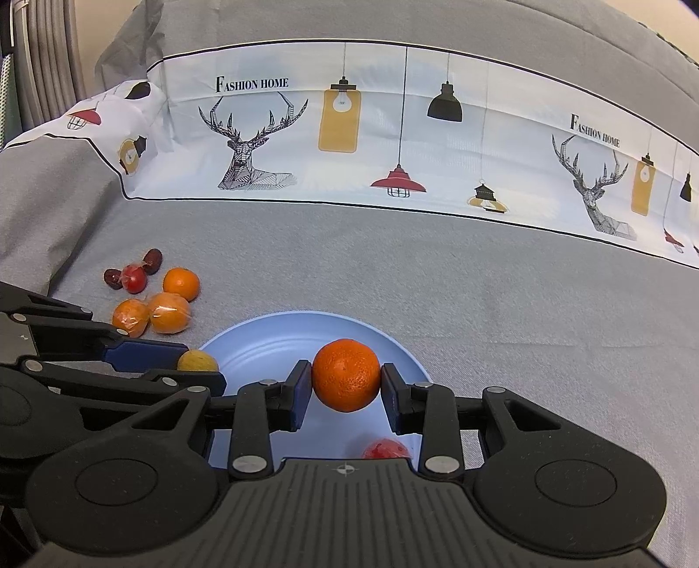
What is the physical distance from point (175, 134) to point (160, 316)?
0.43 m

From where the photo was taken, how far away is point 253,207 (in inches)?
16.83

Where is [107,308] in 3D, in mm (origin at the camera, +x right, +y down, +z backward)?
(-261, 18, -292)

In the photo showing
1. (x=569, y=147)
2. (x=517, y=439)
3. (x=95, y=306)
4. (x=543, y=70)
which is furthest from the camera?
(x=569, y=147)

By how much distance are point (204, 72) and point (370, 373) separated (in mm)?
577

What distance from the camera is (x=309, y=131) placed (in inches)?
19.19

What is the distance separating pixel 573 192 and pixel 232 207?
575mm

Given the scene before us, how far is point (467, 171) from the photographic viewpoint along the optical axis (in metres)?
0.48

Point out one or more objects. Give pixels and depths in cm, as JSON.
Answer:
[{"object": "red fruit", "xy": [387, 449], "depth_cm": 19.1}, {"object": "round orange mandarin", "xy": [346, 375], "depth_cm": 13.6}]

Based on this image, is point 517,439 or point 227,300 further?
point 227,300

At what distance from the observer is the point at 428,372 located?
0.26 meters

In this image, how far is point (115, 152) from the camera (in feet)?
1.26

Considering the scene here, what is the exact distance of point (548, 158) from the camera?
46.0 cm

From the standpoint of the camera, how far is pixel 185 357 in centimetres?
17.3

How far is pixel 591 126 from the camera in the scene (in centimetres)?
41.5

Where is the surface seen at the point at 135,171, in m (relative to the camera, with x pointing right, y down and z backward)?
(-0.357, -0.205, -0.449)

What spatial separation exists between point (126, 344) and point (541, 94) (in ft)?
2.09

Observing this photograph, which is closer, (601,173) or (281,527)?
(281,527)
